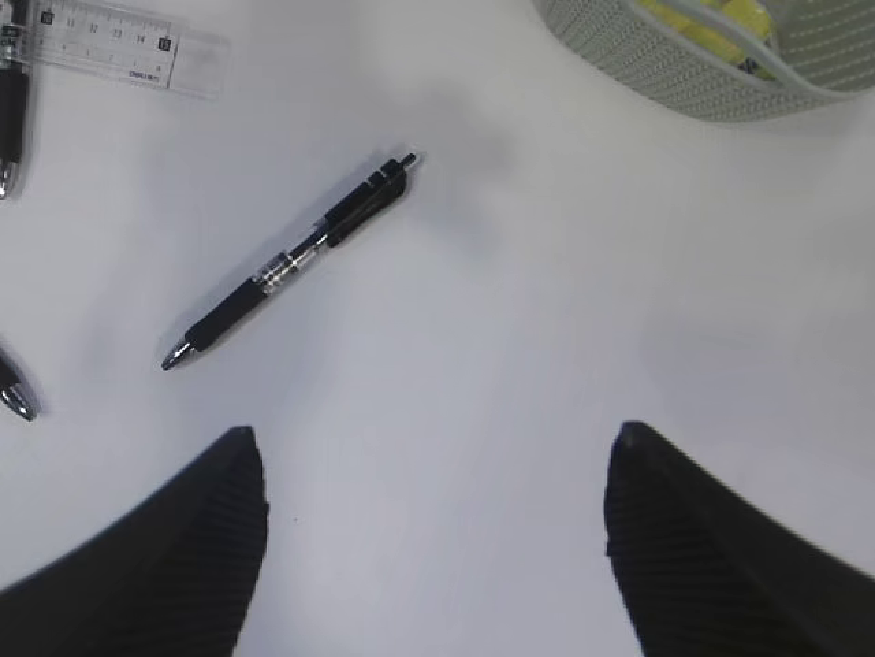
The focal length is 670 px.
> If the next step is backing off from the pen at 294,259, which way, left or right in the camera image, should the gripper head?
Right.
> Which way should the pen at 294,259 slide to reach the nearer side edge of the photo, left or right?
Left.
